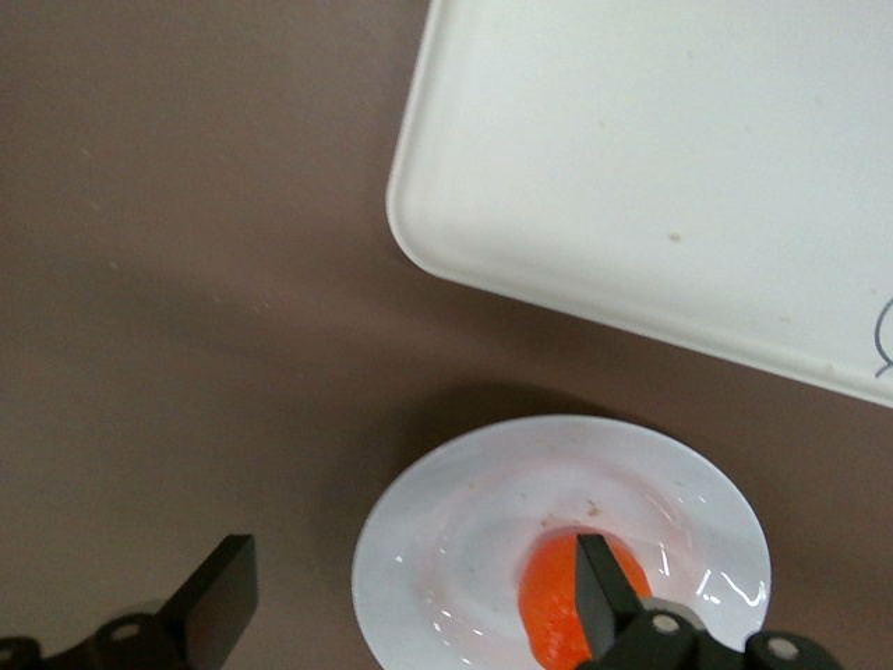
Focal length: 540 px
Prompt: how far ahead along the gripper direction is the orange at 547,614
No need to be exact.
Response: Roughly 11 cm.

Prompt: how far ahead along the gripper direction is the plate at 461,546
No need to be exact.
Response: Roughly 15 cm.

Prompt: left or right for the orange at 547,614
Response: Right, as far as I can tell.

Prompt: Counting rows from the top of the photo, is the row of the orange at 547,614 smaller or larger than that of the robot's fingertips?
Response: The row number is larger for the orange at 547,614.

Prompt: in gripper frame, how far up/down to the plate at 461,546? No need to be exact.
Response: Go 7 cm down.

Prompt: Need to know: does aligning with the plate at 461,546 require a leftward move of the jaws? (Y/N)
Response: N

